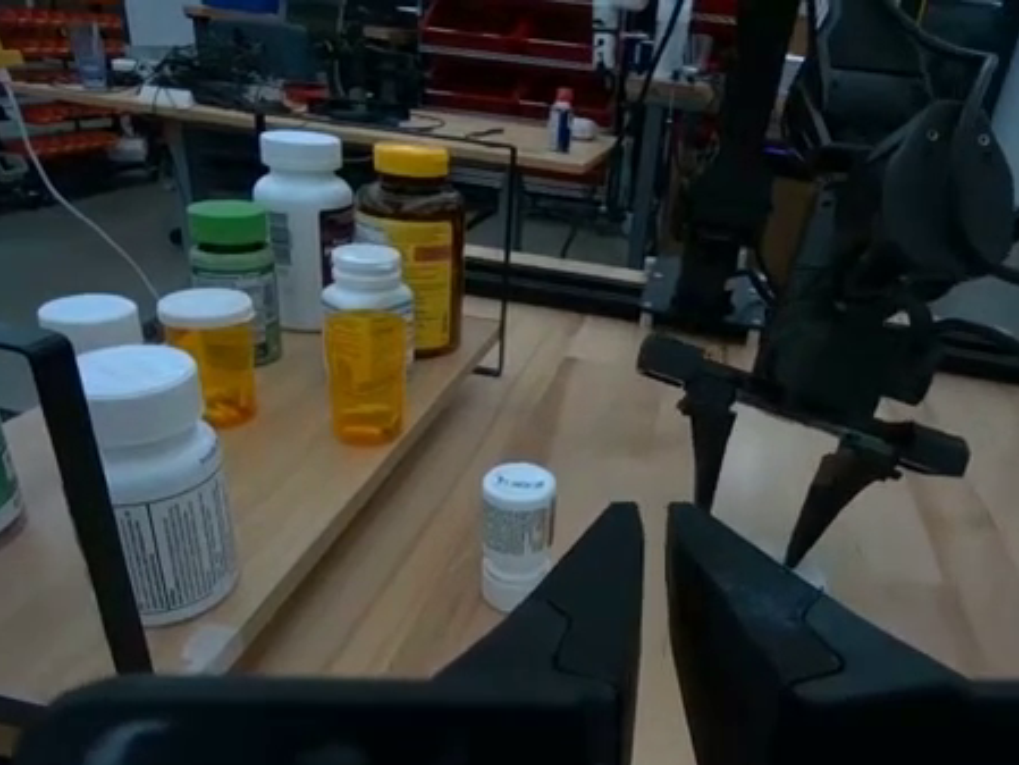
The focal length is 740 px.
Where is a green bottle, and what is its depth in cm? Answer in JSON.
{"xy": [232, 257], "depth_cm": 43.4}
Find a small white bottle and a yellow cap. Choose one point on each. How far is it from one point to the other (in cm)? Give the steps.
Small white bottle: pixel (307, 196), depth ~ 48.4 cm
Yellow cap: pixel (402, 160), depth ~ 45.7 cm
Offset across the image ~ 7.2 cm
Depth offset = 48.4 - 45.7 = 2.7 cm
Straight-line distance = sqrt(offset across the image**2 + depth offset**2) = sqrt(7.2**2 + 2.7**2) = 7.7 cm
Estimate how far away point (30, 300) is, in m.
2.616
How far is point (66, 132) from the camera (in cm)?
354.9
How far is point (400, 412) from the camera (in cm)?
41.2
